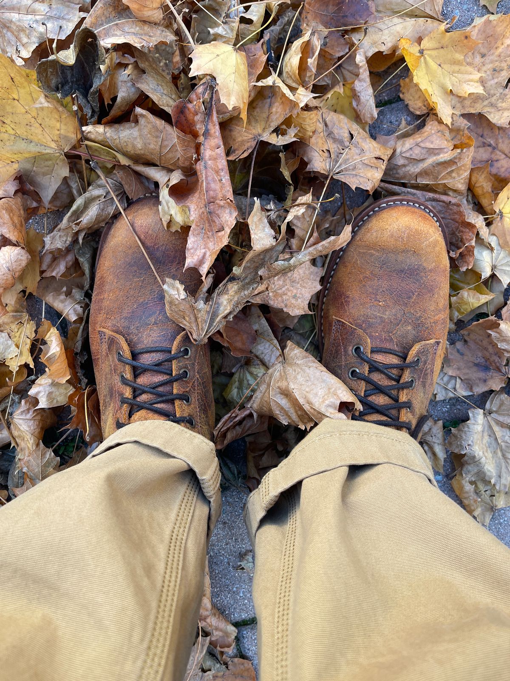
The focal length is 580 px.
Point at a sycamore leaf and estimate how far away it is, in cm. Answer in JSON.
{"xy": [302, 391], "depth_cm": 48.7}
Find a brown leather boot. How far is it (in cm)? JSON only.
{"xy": [145, 330], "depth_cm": 52.1}
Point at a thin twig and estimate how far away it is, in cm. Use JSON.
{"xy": [114, 196], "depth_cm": 50.4}
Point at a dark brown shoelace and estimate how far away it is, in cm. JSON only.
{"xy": [384, 388], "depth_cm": 52.7}
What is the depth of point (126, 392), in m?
0.50
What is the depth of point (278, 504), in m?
0.43
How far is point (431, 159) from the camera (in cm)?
54.4
